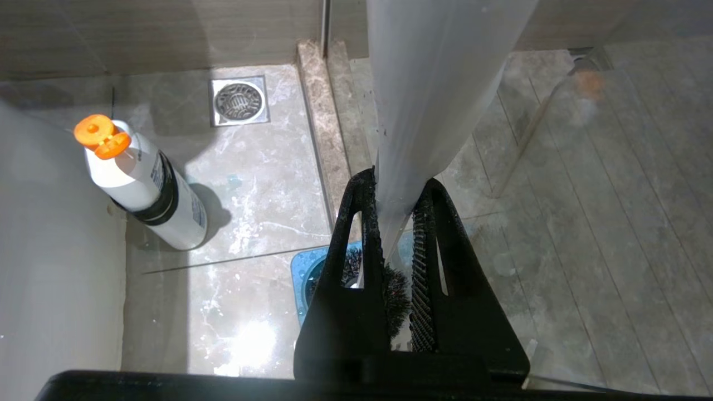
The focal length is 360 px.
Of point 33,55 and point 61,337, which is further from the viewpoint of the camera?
point 33,55

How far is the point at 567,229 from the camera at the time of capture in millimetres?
630

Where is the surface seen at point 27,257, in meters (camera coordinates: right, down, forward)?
(-0.309, 0.054, 0.331)

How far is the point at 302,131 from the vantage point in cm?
64.9

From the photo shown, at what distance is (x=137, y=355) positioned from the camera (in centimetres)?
48.5

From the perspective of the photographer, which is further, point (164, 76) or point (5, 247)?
point (164, 76)

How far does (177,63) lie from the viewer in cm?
64.2

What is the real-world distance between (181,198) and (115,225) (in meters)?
0.15

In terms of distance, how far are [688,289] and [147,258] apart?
0.89 metres

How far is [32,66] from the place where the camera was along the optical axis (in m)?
0.59

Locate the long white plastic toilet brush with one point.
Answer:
(423,94)

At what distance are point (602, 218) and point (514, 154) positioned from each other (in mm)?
194

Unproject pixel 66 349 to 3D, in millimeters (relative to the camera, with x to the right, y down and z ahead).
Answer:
(-306, 156, 370)

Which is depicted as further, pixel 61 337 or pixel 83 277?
pixel 83 277

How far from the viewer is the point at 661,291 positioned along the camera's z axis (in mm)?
606

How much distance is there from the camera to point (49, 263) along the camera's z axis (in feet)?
1.19

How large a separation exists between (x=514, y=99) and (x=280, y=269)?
55.6cm

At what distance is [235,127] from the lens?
0.63 m
